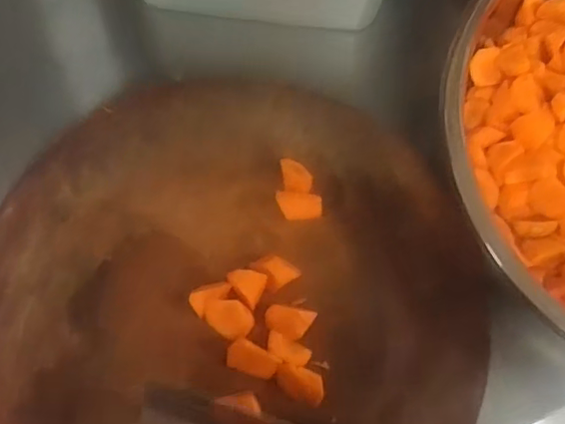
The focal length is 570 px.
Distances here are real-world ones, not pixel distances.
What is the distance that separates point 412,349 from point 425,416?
0.060m

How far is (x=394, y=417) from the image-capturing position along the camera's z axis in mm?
505

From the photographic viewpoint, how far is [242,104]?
1.945ft

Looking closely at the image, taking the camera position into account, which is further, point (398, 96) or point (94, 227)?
point (398, 96)

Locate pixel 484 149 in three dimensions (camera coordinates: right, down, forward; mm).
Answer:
(210, -65, 594)

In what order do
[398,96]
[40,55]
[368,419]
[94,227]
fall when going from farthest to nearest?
[398,96] > [40,55] > [94,227] > [368,419]

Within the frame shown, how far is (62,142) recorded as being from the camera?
0.577m

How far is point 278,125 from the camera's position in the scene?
0.587m

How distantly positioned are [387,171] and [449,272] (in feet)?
0.389

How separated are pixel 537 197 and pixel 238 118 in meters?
0.307

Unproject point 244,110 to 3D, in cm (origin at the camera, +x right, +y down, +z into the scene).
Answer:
(-4.0, -10.5, 59.1)

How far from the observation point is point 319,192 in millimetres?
564

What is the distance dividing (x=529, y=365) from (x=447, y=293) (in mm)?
187

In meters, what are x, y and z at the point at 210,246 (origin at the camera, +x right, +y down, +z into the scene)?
(-0.071, 0.034, 0.554)

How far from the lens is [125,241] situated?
0.554 meters

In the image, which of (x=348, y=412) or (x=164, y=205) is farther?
(x=164, y=205)

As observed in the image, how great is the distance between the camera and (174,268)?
1.799ft

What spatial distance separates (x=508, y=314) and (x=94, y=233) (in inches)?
18.48

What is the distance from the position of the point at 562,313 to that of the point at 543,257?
4.21 inches

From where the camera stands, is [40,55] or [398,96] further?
[398,96]

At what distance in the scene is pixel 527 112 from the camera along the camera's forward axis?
1.896 ft

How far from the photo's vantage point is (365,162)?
22.80 inches

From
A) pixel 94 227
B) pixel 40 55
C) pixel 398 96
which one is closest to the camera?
pixel 94 227
